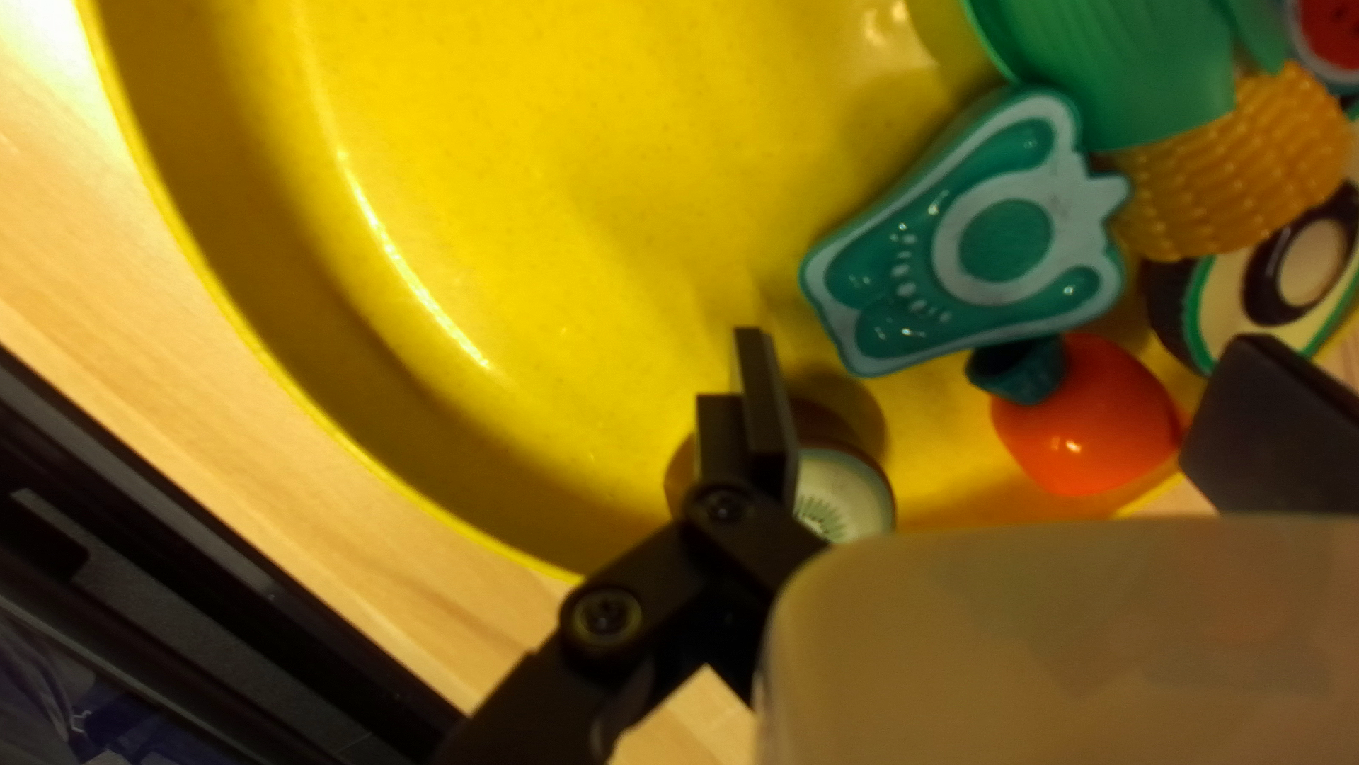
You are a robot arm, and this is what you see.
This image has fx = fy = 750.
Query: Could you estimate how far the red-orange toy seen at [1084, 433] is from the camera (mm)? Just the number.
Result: 153
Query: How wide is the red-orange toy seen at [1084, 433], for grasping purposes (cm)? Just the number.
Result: 3
